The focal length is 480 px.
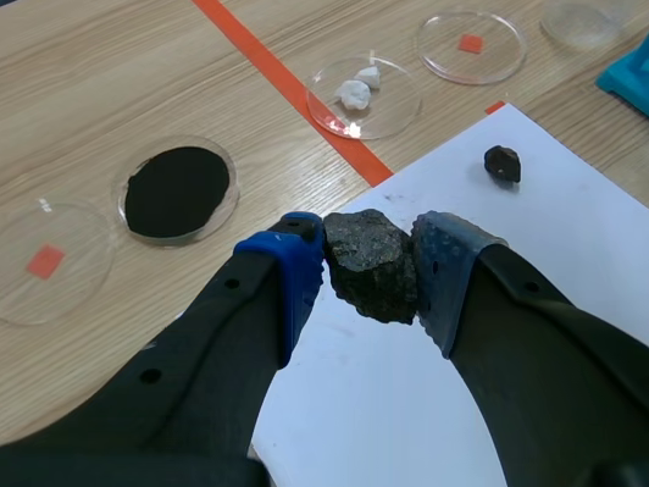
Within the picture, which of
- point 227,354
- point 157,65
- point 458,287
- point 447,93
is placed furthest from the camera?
point 157,65

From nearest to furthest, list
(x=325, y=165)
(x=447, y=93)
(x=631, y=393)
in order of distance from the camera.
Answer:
1. (x=631, y=393)
2. (x=325, y=165)
3. (x=447, y=93)

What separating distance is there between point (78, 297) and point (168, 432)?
0.269 metres

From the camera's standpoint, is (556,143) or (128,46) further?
(128,46)

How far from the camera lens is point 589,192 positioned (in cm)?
33.2

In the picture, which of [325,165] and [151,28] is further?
[151,28]

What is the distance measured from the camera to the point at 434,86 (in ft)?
1.272

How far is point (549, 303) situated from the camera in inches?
3.76

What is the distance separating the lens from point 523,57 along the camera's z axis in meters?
0.401

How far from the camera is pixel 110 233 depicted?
0.327 metres

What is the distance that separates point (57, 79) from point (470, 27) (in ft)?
1.186

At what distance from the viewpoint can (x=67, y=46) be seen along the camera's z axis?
427mm

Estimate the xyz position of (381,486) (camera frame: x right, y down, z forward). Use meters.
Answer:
(0.029, 0.125, 0.246)

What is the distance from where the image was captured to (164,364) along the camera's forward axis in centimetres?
8.2

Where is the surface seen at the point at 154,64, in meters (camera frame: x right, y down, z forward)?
(-0.147, -0.155, 0.411)

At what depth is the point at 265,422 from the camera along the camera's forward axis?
0.863 ft

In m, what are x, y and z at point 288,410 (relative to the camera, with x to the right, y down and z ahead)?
(-0.020, 0.093, 0.266)

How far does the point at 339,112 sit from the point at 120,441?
337 mm

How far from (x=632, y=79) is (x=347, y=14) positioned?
244 millimetres

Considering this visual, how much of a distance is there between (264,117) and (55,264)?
183mm

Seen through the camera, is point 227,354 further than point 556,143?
No

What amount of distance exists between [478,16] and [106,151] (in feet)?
1.119

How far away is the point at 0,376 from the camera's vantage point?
0.281 metres
